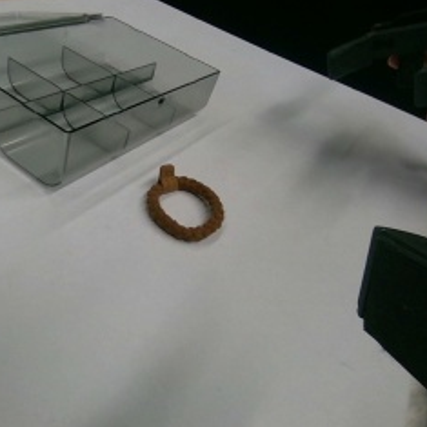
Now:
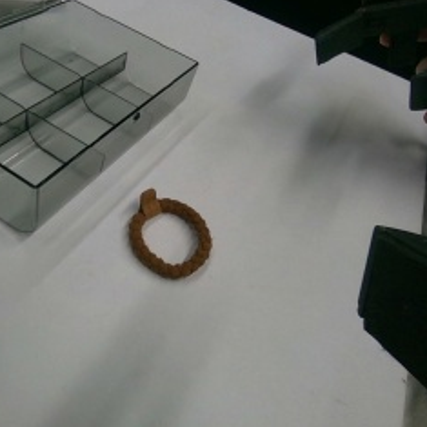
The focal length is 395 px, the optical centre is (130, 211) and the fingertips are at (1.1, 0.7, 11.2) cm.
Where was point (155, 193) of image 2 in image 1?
[173, 169]
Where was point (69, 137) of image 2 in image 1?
[98, 112]
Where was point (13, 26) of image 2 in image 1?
[59, 30]
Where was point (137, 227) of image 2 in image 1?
[155, 193]
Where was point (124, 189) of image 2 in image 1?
[145, 168]
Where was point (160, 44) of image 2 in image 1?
[186, 54]
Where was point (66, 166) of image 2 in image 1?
[97, 122]
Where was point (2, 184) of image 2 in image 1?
[38, 146]
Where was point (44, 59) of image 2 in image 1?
[82, 60]
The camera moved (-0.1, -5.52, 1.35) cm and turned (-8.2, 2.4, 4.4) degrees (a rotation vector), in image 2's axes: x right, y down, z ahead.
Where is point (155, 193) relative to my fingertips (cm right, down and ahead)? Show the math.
In image 1: (173, 169)
Lens distortion: small
Without the rotation = (173, 169) rotated by (8.2, -2.4, -4.4) degrees = (152, 108)
Disparity in y = 108 - 193 = -85 px
Pixels from centre = 108 - 211 = -103 px
Depth = (focal length * move down - pixels from centre * move ahead) / disparity = (395 * (-5.52) - (-103) * 1.35) / (-85) = (-2180.4 - (-139.05)) / (-85) = -2041.35 / (-85) = 24.0 cm
Right of the camera = (x - centre x) * depth / focal length = (155 - 130) * 24.0 / 395 = 1.5 cm
Down from the camera = (y - centre y) * depth / focal length = (193 - 211) * 24.0 / 395 = -1.1 cm
From the fingertips = (right, down, depth) - fingertips = (1.5, -1.1, 24.0) - (1.1, 0.7, 11.2) = (0.4, -1.8, 12.8) cm
Between the fingers? no
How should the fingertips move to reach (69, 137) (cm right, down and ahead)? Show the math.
In image 1: (98, 112)
Lens distortion: small
Without the rotation = (98, 112) rotated by (8.2, -2.4, -4.4) degrees = (69, 52)
Disparity in y = 52 - 137 = -85 px
Pixels from centre = 52 - 211 = -159 px
Depth = (focal length * move down - pixels from centre * move ahead) / disparity = (395 * (-5.52) - (-159) * 1.35) / (-85) = (-2180.4 - (-214.65)) / (-85) = -1965.75 / (-85) = 23.1 cm
Right of the camera = (x - centre x) * depth / focal length = (69 - 130) * 23.1 / 395 = -3.6 cm
Down from the camera = (y - centre y) * depth / focal length = (137 - 211) * 23.1 / 395 = -4.3 cm
From the fingertips = (right, down, depth) - fingertips = (-3.6, -4.3, 23.1) - (1.1, 0.7, 11.2) = (-4.7, -5.0, 11.9) cm
Between the fingers? no
